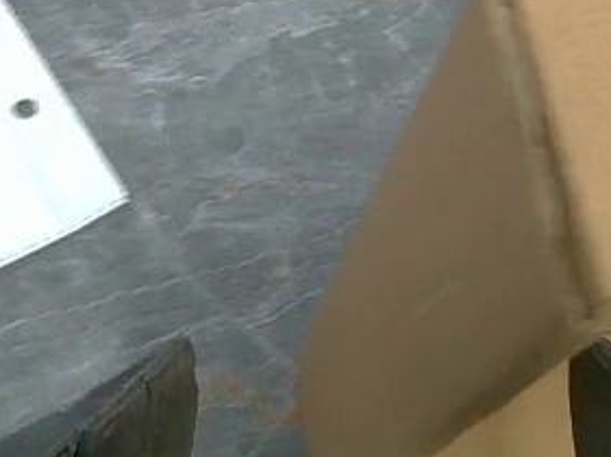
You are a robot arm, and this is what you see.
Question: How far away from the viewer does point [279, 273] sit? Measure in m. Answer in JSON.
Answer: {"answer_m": 0.298}

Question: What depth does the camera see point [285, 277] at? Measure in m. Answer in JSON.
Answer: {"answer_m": 0.298}

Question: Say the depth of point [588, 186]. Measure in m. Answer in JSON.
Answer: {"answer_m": 0.111}

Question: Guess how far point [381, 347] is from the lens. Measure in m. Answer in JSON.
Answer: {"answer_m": 0.191}

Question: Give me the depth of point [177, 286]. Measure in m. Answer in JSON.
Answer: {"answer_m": 0.289}

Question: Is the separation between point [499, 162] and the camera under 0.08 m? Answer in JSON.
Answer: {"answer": false}

